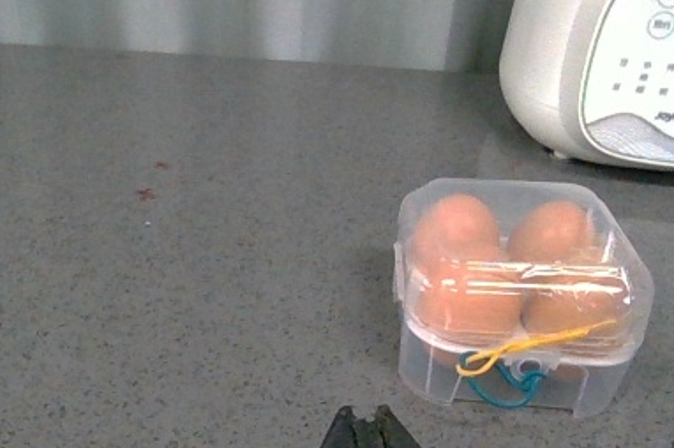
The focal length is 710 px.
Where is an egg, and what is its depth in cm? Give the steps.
Location: (457, 224)
Endpoints: (411, 239), (495, 218)
Span in pixels = √((495 − 411)² + (239 − 218)²) = 87 px
Actual span ≈ 4.0 cm
Depth = focal length × actual span / span in pixels = 710 × 4.0 / 87 = 32.6 cm
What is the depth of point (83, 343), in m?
0.323
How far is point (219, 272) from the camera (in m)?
0.379
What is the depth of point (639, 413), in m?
0.299
